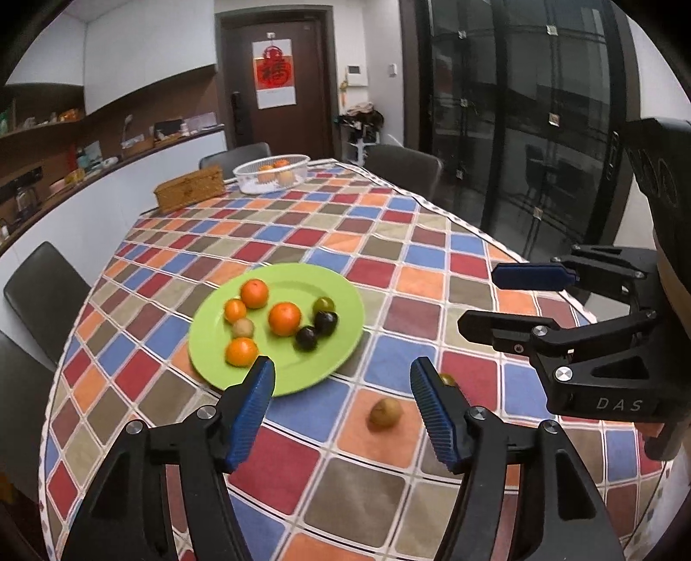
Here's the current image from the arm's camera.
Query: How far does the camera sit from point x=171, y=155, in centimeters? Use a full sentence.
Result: Point x=171, y=155 has a depth from the camera of 137.1cm.
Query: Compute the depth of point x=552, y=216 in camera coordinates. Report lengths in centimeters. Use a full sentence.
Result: In this image, the depth of point x=552, y=216 is roughly 96.8cm.
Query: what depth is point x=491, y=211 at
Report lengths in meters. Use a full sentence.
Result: In camera coordinates, point x=491, y=211 has a depth of 1.335m.
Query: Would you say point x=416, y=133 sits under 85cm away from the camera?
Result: no
